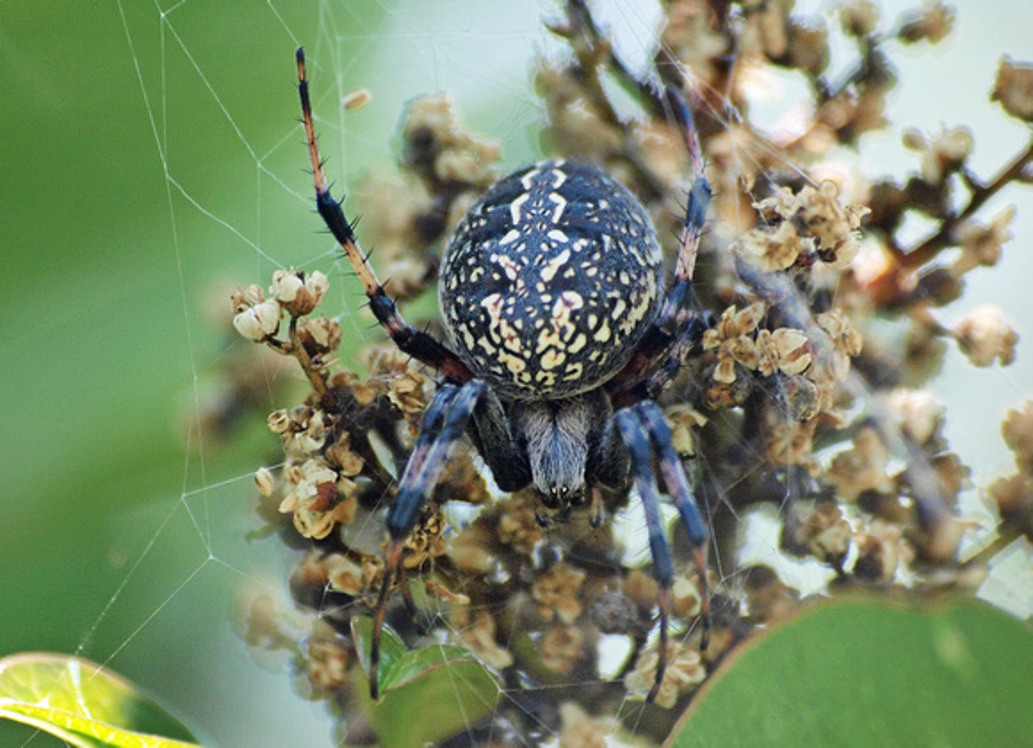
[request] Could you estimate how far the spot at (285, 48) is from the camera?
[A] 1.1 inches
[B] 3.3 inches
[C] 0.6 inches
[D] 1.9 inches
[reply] B
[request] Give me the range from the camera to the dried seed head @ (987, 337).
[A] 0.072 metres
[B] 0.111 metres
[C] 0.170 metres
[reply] A
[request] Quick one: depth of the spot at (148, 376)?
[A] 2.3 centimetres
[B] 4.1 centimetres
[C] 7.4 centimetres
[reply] C
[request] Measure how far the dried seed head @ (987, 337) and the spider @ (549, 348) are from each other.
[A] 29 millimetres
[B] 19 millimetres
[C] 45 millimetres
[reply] A
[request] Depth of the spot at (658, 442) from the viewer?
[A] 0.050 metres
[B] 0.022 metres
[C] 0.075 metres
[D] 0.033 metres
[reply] C
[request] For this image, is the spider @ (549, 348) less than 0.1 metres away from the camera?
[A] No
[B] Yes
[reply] B
